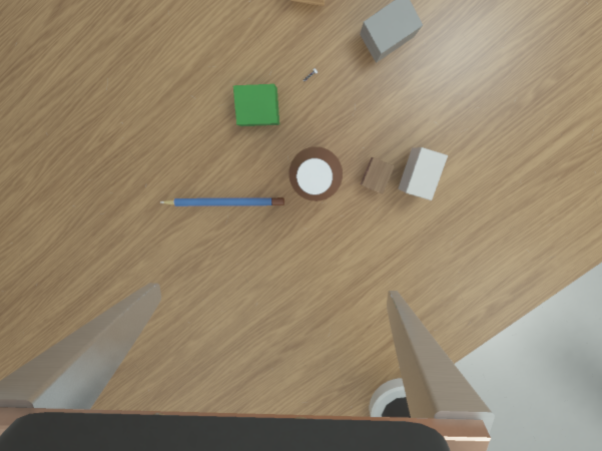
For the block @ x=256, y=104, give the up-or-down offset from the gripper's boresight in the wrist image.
Up: 69mm
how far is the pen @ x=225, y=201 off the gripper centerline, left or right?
Left: 95mm
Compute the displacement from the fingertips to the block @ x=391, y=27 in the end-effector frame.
Right: 87mm / up: 141mm / forward: 260mm
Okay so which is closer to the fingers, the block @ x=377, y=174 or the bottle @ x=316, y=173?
The bottle
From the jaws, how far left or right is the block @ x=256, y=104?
Left: 51mm
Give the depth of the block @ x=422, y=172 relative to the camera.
Around 370mm
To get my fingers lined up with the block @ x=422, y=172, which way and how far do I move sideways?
Right: 125mm
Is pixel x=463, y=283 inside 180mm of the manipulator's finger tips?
No
